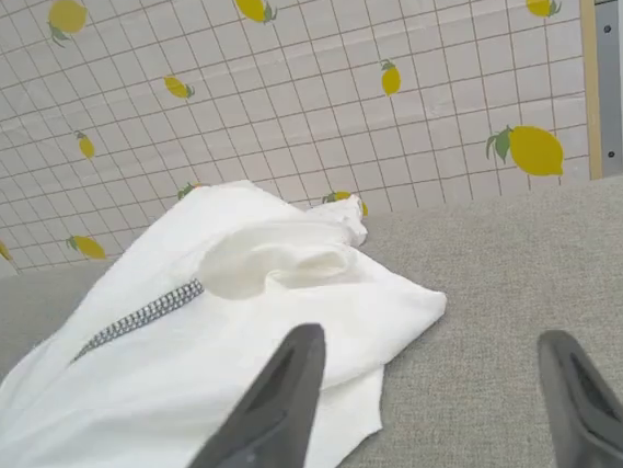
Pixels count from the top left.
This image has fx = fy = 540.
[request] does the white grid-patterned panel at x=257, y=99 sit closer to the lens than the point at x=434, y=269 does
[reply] No
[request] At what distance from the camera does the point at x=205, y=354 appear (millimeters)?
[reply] 224 mm
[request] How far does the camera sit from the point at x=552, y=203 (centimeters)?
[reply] 34.7 cm
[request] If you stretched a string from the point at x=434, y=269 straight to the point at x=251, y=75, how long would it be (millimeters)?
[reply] 703 mm
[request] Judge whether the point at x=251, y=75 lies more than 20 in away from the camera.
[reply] Yes
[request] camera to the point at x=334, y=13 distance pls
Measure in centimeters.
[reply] 84.4 cm
